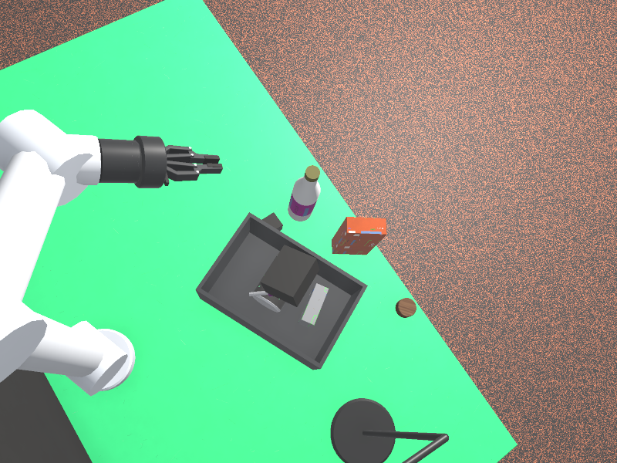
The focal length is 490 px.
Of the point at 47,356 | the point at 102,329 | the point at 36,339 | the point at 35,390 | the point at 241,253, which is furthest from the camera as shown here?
the point at 241,253

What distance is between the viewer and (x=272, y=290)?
99.7cm

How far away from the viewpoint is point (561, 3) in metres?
2.41

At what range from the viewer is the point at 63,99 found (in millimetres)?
1200

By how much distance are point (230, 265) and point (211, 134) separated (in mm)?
342

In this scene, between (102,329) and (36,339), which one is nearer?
(36,339)

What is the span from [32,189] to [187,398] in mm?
600

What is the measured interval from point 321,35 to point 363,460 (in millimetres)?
1773

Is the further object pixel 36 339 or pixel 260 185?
pixel 260 185

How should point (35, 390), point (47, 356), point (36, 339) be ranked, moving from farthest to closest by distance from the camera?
point (35, 390), point (47, 356), point (36, 339)

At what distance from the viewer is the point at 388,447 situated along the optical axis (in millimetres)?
1049

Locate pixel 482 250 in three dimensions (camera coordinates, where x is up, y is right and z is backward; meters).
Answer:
(-0.076, 0.704, -1.973)

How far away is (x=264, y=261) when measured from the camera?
114.6 cm

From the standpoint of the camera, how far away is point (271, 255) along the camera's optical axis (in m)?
1.15

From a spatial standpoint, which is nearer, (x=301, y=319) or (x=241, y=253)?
(x=301, y=319)

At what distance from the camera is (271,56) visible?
82.92 inches

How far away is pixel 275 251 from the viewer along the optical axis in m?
1.16

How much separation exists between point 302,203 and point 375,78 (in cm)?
127.3

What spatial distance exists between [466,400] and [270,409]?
0.45 metres

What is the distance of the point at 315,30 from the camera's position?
7.135 ft

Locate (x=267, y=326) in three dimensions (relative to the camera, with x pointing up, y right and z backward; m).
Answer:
(-0.216, -0.093, -1.104)

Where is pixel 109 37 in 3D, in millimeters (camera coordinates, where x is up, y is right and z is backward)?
(504, -518, -1266)

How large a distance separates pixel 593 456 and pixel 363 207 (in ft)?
4.11
